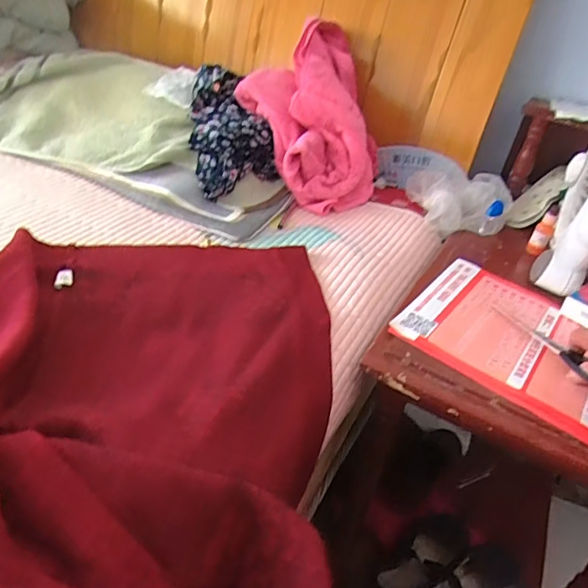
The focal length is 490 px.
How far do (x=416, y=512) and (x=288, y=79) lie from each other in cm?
72.7

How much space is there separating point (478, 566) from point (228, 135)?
2.413 feet

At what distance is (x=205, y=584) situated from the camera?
324mm

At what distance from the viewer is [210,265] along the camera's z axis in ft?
1.959

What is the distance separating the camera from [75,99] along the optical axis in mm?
852

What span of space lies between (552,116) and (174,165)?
23.23 inches

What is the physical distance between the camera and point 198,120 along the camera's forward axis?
0.755m

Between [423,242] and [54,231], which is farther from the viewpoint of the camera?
[423,242]

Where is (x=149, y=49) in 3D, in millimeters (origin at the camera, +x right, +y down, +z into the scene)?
(-322, -545, 1100)

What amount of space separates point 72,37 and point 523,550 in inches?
52.59

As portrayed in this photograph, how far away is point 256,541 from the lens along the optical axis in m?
0.342

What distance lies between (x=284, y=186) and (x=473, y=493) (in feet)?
2.024

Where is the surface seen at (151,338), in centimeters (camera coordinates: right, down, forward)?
(-14.2, 4.5, 49.1)

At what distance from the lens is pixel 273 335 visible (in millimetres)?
503

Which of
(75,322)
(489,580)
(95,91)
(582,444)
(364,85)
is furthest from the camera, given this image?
(364,85)

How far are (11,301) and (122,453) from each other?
0.737 feet

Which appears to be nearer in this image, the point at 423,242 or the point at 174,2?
the point at 423,242

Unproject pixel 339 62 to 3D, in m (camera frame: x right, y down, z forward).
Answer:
(0.076, -0.384, 0.818)

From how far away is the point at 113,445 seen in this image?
347mm

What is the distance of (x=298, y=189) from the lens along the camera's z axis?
29.40 inches

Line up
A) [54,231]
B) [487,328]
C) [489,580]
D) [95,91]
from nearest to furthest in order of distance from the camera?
[487,328] → [54,231] → [489,580] → [95,91]

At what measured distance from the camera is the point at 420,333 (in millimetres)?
528
